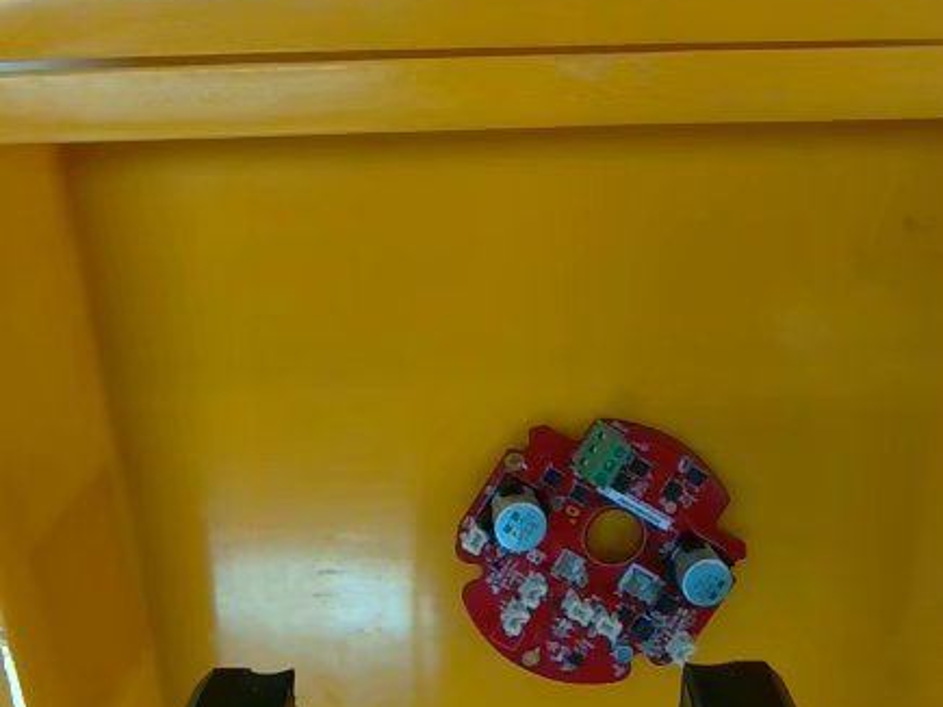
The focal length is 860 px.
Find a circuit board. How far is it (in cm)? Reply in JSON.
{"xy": [540, 590], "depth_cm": 27.4}
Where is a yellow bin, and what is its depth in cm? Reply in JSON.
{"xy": [341, 76], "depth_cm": 17.6}
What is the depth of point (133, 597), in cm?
28.3
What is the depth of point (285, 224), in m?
0.250
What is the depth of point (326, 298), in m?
0.257
